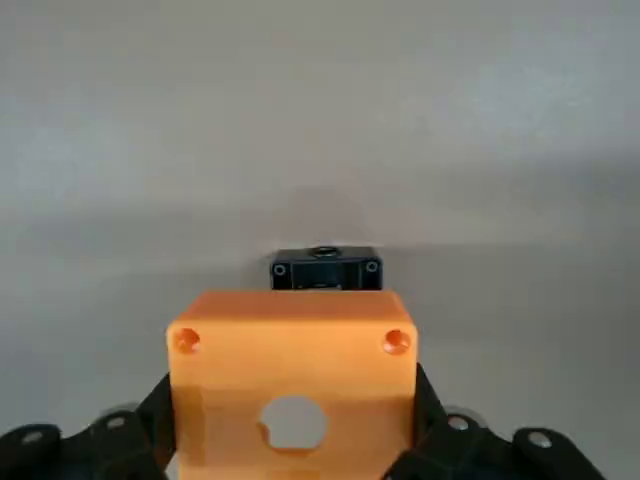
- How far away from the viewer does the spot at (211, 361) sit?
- 4.6 inches
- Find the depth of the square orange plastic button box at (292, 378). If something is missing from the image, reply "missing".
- 4.6 inches
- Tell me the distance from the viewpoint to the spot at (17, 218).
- 10.5 inches
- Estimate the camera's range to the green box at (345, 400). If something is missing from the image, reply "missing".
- missing
